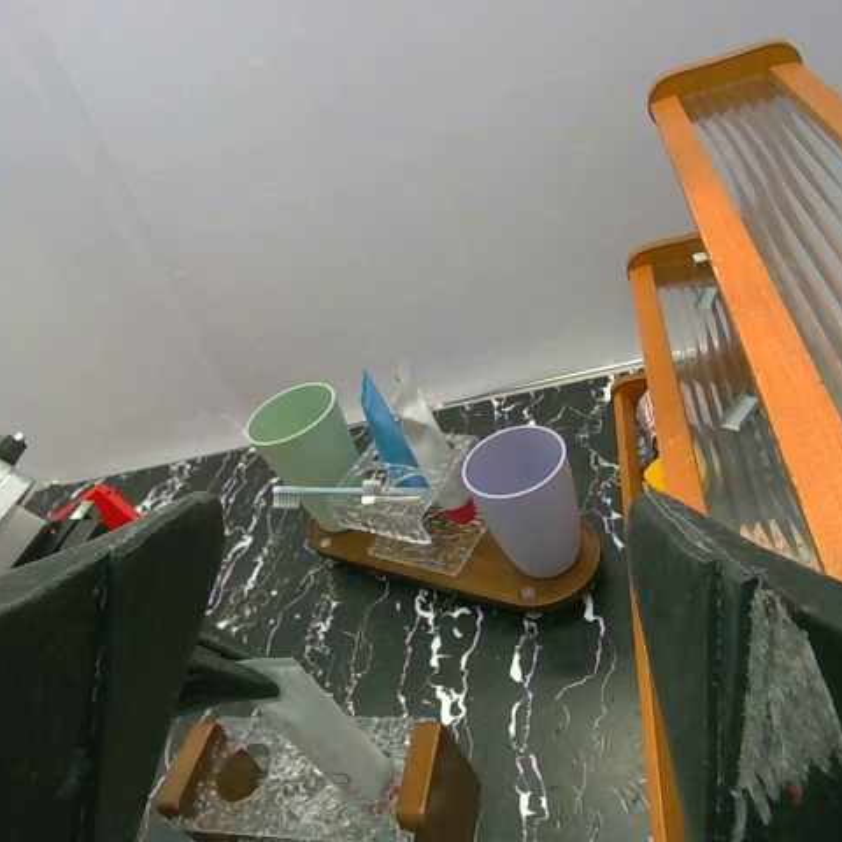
Is the thin pale tube at pixel (318, 727) within a radius of 60 centimeters around the gripper fingertips? Yes or no?
yes
Q: how far are the fingertips from the lilac cup?
33 centimeters
If I wanted my jaws lined up with the blue tube at pixel (385, 423), how far would I slide sideways?
left by 5 centimeters
The wooden tray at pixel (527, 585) sits on which side of the fingers, left or right?
right
Determine if the end effector, advanced 10 centimeters along its pointing direction, would still be short of the wooden tray. Yes or no?
yes
